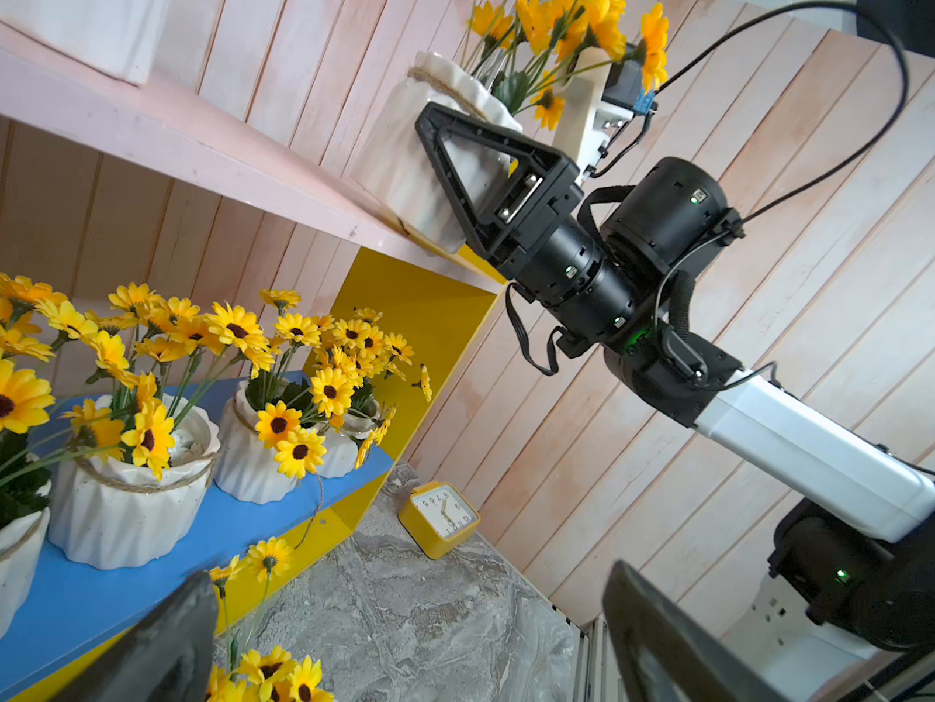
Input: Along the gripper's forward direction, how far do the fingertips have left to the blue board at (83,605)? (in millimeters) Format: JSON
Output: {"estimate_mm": 86}
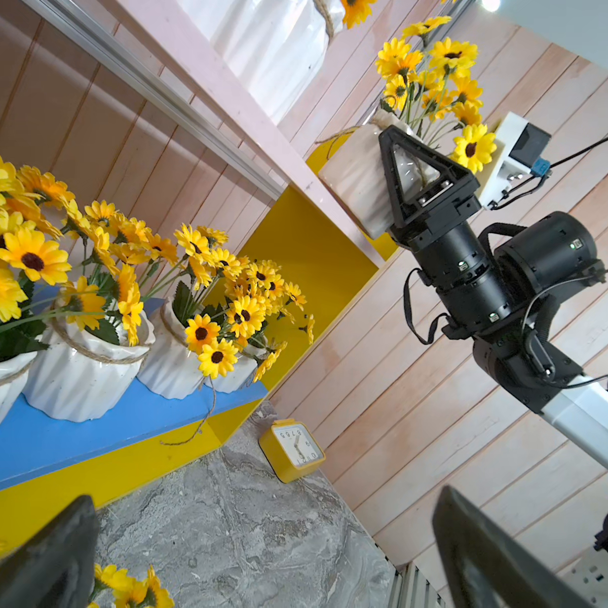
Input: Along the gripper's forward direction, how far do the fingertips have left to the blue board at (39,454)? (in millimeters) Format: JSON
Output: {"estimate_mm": 116}
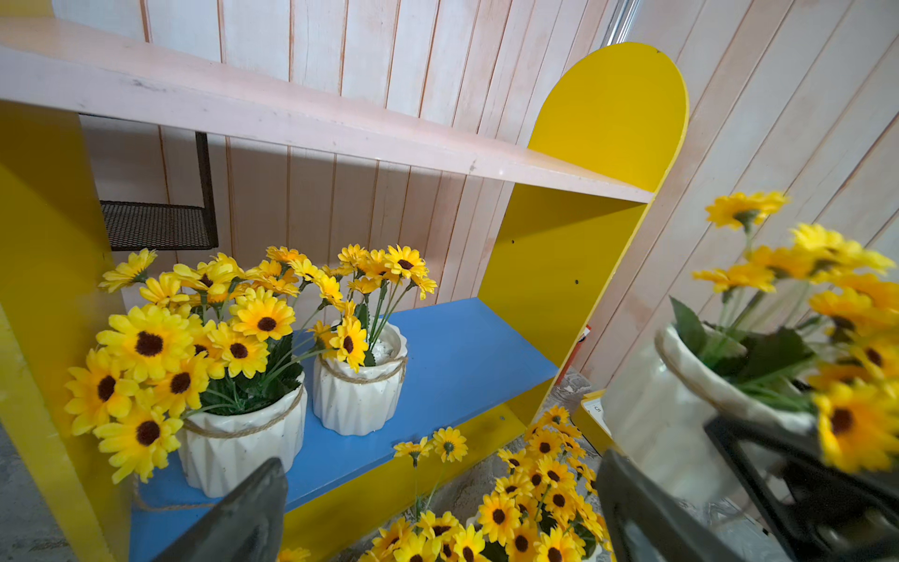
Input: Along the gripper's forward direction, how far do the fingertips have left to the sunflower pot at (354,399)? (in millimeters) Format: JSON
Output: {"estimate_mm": 150}
